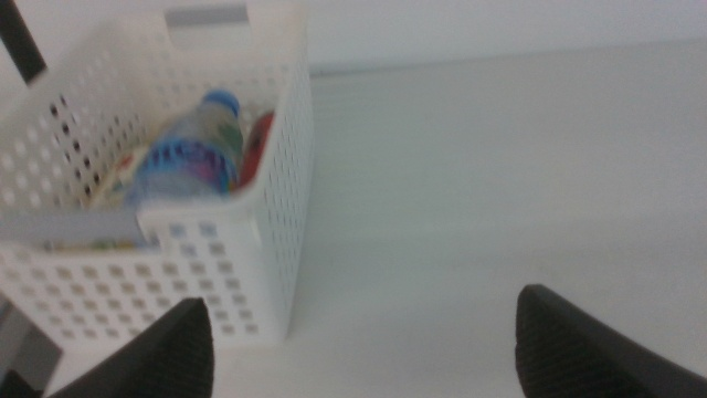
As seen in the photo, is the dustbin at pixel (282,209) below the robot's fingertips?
No.
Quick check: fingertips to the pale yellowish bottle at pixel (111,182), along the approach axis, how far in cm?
30.2 cm in the pointing direction.
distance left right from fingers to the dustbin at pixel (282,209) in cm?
5.1 cm to the left, roughly.
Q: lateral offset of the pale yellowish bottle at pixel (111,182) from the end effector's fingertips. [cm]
About 20.8 cm to the left.
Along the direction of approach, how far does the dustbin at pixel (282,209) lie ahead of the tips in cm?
Around 20.6 cm to go.
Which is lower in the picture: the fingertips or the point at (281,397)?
The point at (281,397) is lower in the picture.
